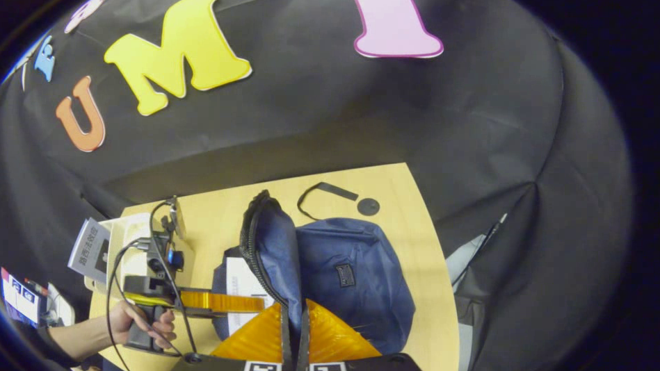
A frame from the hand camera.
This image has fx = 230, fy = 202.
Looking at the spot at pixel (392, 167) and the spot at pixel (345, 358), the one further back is the spot at pixel (392, 167).
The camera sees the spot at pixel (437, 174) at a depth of six hundred forty-eight millimetres.
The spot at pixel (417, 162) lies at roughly six hundred thirty-two millimetres from the camera.
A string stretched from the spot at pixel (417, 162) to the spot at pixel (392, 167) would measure seventy-eight millimetres.
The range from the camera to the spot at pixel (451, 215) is seven hundred forty-nine millimetres.
